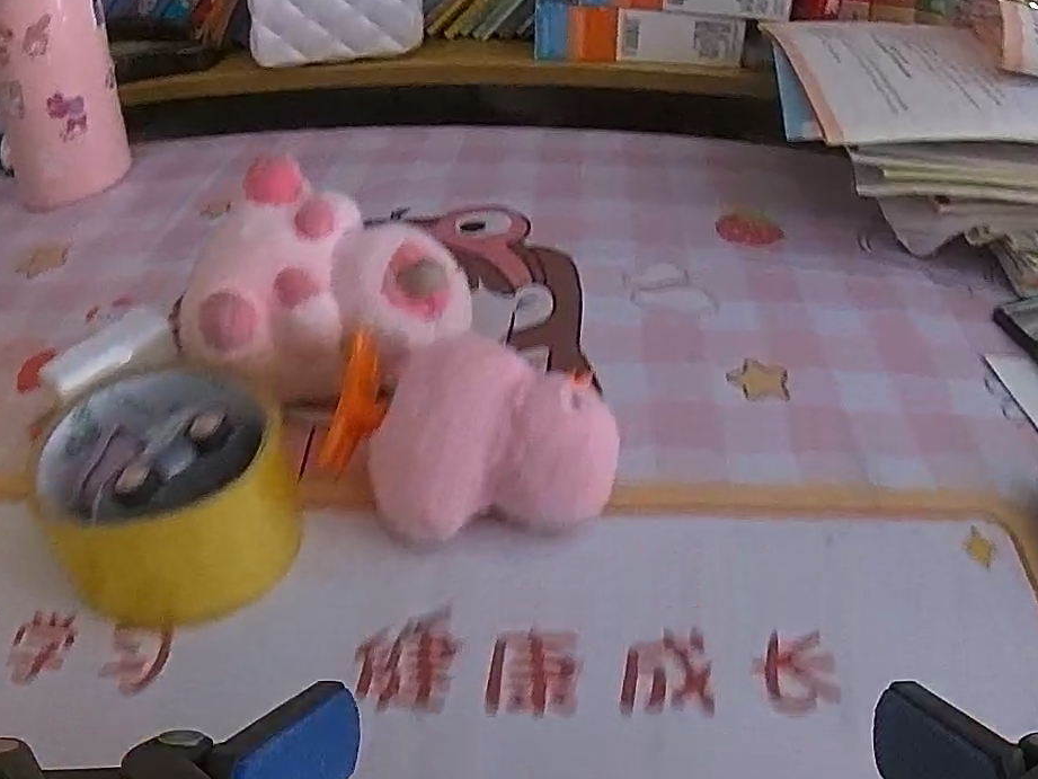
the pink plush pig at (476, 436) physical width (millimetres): 77
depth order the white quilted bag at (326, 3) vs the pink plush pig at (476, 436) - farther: white quilted bag
